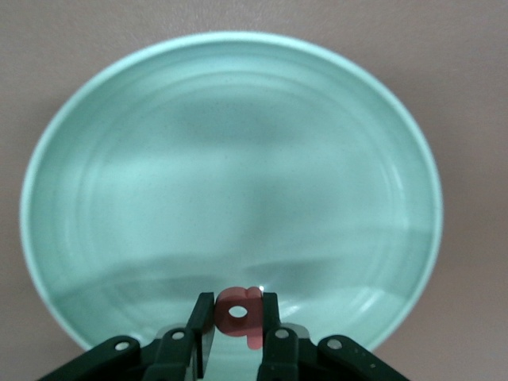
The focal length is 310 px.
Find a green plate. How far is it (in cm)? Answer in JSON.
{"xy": [119, 158], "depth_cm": 14.3}
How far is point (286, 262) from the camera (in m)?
0.17
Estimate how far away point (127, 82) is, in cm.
12.0
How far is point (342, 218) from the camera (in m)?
0.16
